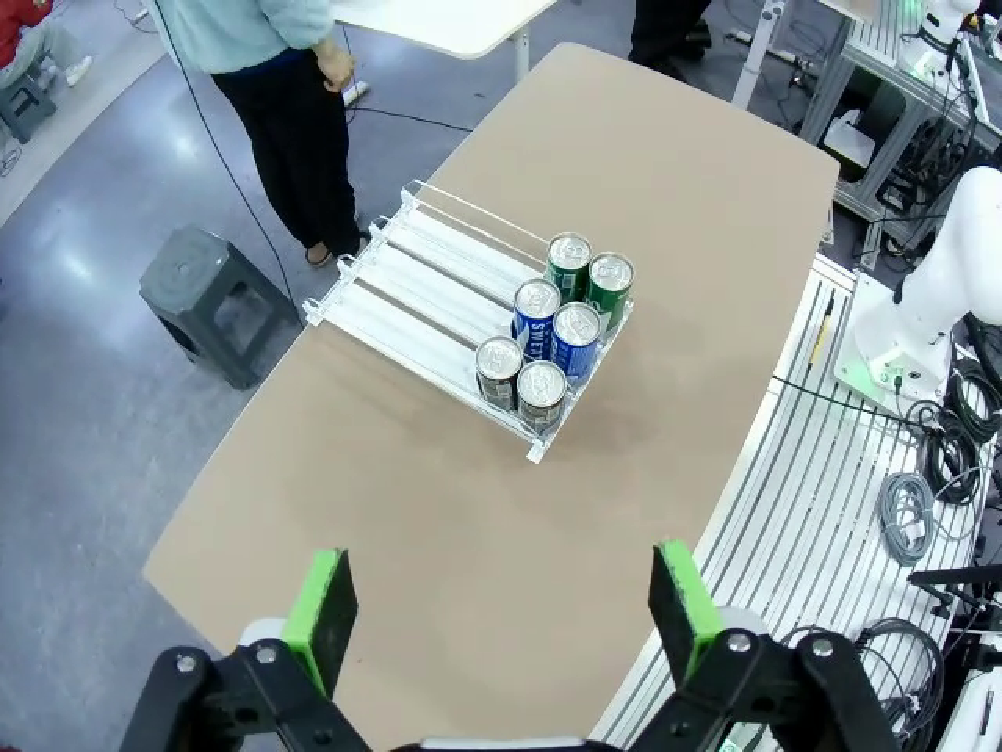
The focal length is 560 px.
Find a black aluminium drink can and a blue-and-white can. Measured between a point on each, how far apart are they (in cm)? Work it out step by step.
Black aluminium drink can: pixel (498, 353), depth: about 60.2 cm
Blue-and-white can: pixel (537, 298), depth: about 60.6 cm
Gap in the image plane: about 7.3 cm
Depth gap = 60.6 - 60.2 = 0.4 cm
Distance = sqrt(gap in the image plane^2 + depth gap^2) = sqrt(7.3^2 + 0.4^2) = 7.3 cm
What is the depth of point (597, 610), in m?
0.617
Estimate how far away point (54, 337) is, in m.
1.815
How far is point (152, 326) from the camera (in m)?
1.809
